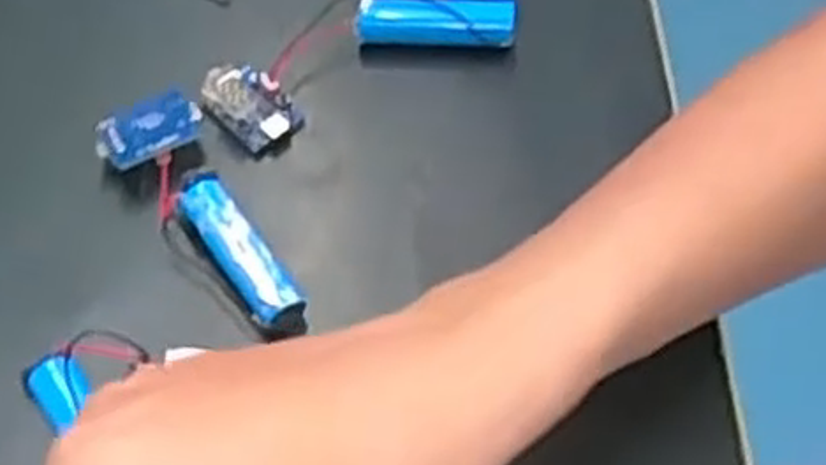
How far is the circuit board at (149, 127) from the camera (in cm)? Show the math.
Endpoints: (96, 152), (199, 109)
Real size ≈ 3.5 cm
Size in the image = √((199 - 96)² + (152 - 109)²) = 112 px
Focal length ≈ 1210 px
Distance = focal length · real size / size in the image = 1210 · 3.5 / 112 = 37.8 cm
